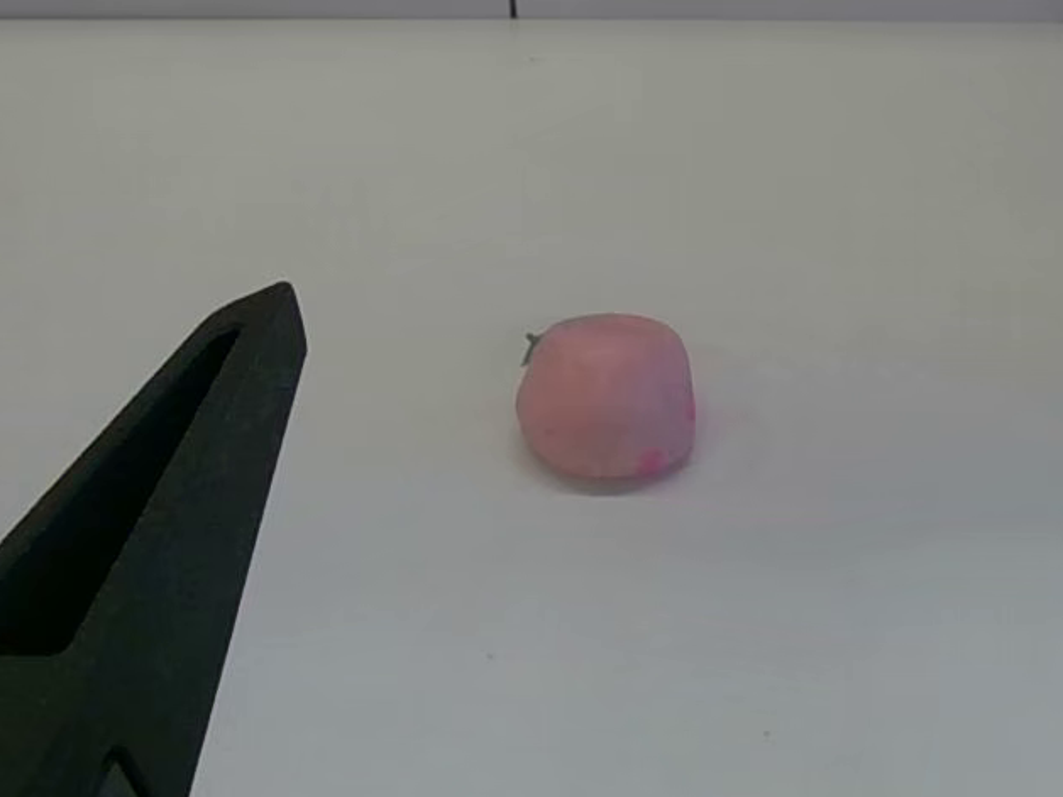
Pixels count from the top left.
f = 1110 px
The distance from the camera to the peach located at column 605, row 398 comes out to 381 millimeters.
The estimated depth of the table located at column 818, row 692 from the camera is 333 millimeters.
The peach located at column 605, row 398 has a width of 65 millimeters.
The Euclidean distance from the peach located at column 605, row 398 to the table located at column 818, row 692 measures 120 millimeters.
